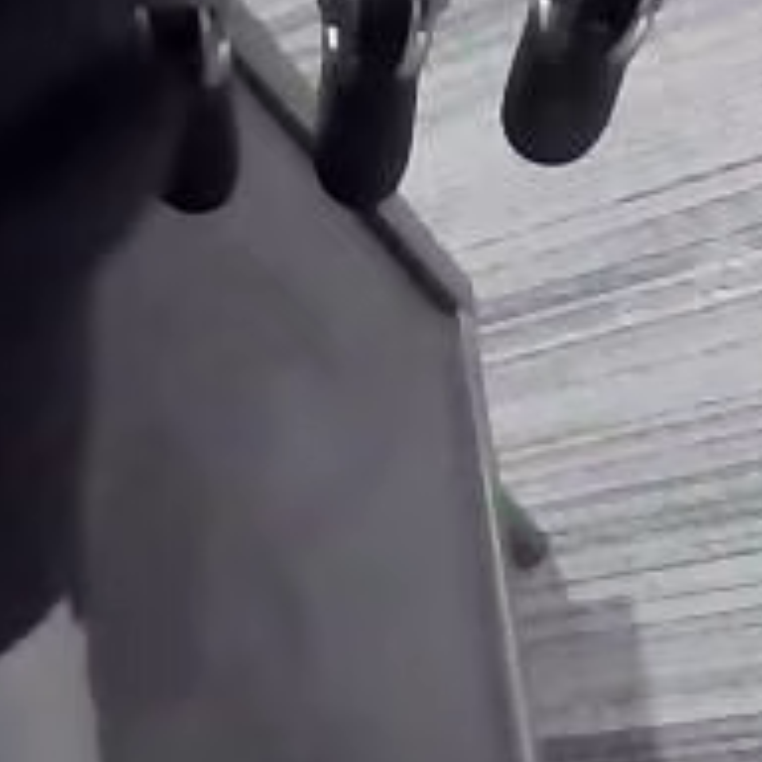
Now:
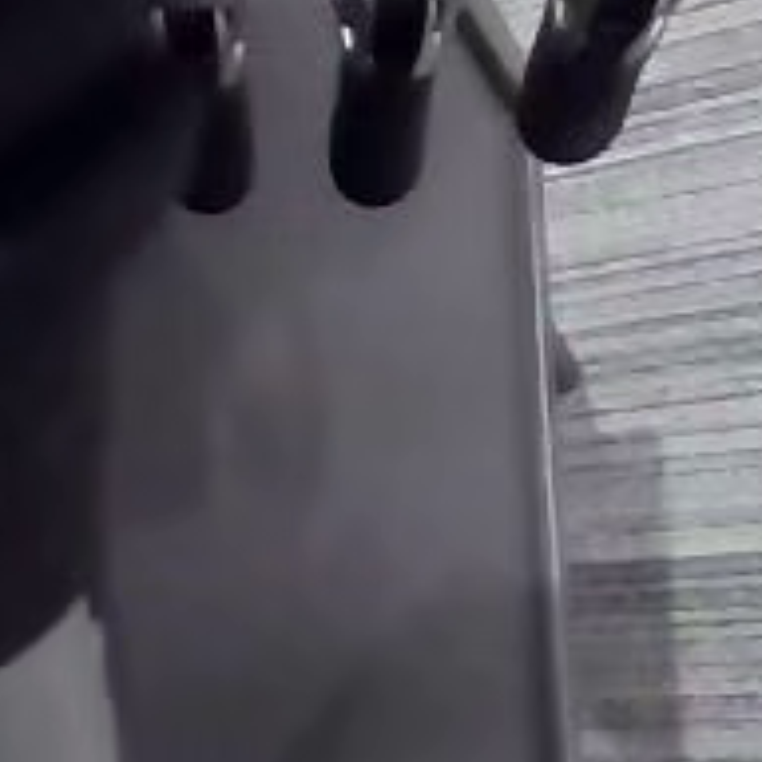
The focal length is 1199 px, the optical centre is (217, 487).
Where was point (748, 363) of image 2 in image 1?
[710, 528]
